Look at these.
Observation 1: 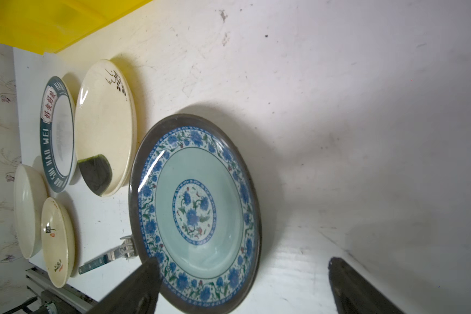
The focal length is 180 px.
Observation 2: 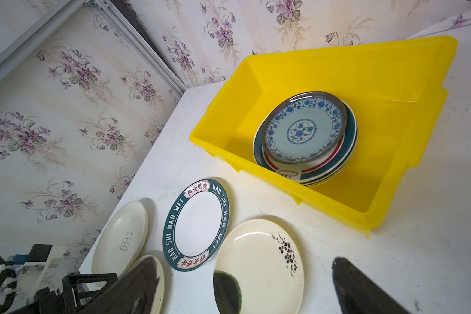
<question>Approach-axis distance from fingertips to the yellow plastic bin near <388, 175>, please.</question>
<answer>9.4 cm</answer>
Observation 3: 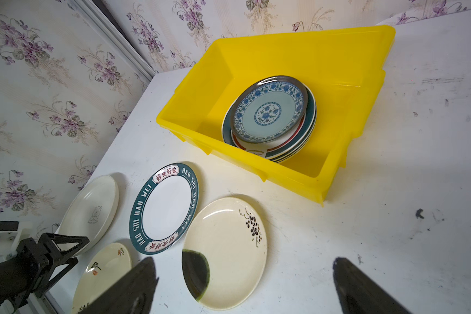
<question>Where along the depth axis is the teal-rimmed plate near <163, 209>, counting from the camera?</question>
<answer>40.0 cm</answer>
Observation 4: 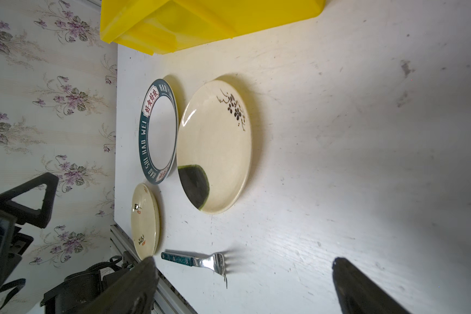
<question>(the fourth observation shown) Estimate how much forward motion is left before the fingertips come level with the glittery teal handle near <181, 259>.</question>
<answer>13.1 cm</answer>
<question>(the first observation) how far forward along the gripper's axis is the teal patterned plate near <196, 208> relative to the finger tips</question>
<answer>6.4 cm</answer>
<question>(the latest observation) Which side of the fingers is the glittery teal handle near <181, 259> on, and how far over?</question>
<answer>left 9.4 cm</answer>
